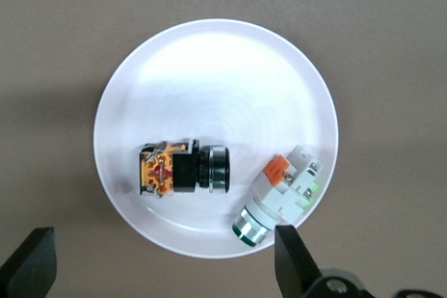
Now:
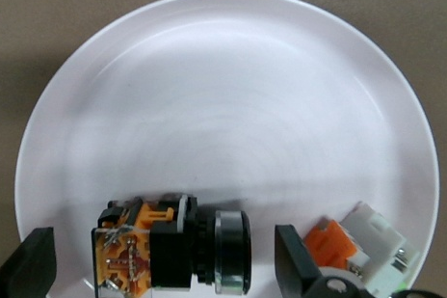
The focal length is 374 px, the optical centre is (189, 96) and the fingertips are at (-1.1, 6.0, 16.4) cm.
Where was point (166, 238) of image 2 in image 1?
[181, 157]
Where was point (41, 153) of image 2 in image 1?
[109, 113]
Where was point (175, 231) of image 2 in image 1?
[187, 153]
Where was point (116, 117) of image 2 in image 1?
[151, 92]
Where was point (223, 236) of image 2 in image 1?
[213, 159]
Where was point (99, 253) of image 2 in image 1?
[143, 166]
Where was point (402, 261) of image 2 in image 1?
[313, 170]
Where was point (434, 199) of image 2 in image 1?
[336, 139]
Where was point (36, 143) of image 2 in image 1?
[107, 106]
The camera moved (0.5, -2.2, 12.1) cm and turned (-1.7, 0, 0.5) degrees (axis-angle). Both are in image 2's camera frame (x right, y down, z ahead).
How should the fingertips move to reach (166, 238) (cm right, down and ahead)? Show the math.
Same point in image 1: (181, 157)
Lens distortion: small
Corrected for the turn = (181, 157) rotated by (1.7, 0, -0.5) degrees = (182, 146)
Disparity in y = 146 - 238 = -92 px
Pixels from centre = 146 - 96 = 50 px
Depth = (focal length * move down - pixels from centre * move ahead) / disparity = (374 * (-2.2) - 50 * 12.1) / (-92) = (-822.8 - 605) / (-92) = -1427.8 / (-92) = 15.5 cm
Right of the camera = (x - centre x) * depth / focal length = (166 - 189) * 15.5 / 374 = -1.0 cm
Down from the camera = (y - centre y) * depth / focal length = (238 - 96) * 15.5 / 374 = 5.9 cm
Offset = (right, down, depth) - fingertips = (-1.0, 5.9, 15.5) - (-1.1, 6.0, 16.4) = (0.1, -0.1, -0.9) cm
Between the fingers? yes
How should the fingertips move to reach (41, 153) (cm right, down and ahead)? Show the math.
Same point in image 1: (109, 113)
Lens distortion: small
Corrected for the turn = (109, 113) rotated by (1.7, 0, -0.5) degrees = (109, 103)
Disparity in x = 109 - 41 = 68 px
Pixels from centre = 109 - 189 = -80 px
Depth = (focal length * move right - pixels from centre * move ahead) / disparity = (374 * 0.5 - (-80) * 12.1) / 68 = (187 - (-968)) / 68 = 1155 / 68 = 17.0 cm
Right of the camera = (x - centre x) * depth / focal length = (41 - 189) * 17.0 / 374 = -6.7 cm
Down from the camera = (y - centre y) * depth / focal length = (153 - 96) * 17.0 / 374 = 2.6 cm
Offset = (right, down, depth) - fingertips = (-6.7, 2.6, 17.0) - (-1.1, 6.0, 16.4) = (-5.6, -3.4, 0.6) cm
Between the fingers? no
